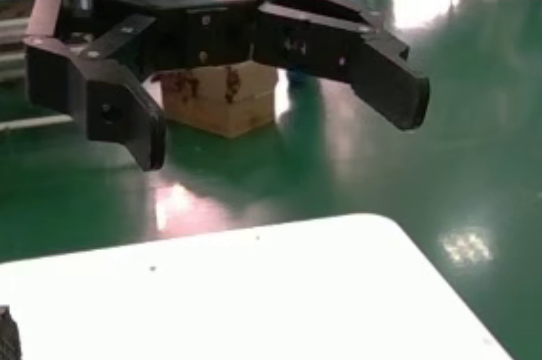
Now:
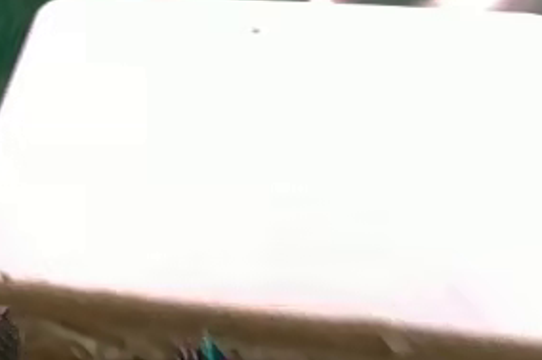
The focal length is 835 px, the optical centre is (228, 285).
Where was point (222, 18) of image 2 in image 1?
[123, 261]
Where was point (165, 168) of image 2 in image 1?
out of view
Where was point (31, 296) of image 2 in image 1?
out of view
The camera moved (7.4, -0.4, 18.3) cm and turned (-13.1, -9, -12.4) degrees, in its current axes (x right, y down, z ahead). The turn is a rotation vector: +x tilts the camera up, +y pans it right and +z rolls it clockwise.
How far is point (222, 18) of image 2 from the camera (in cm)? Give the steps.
In image 1: (123, 261)
Lens distortion: small
With the camera's turn undone = (123, 261) rotated by (13.1, 9, 12.4) degrees = (282, 59)
Disparity in x = 282 - 222 = 60 px
Pixels from centre = 282 - 228 = 54 px
Depth = (focal length · move right - pixels from centre · move ahead) / disparity = (835 · 7.4 - 54 · 18.3) / 60 = (6179 - 988.2) / 60 = 5190.8 / 60 = 86.5 cm
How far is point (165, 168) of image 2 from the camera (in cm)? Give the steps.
In image 1: out of view, so can't triangulate
Estimated depth ≈ 69.2 cm
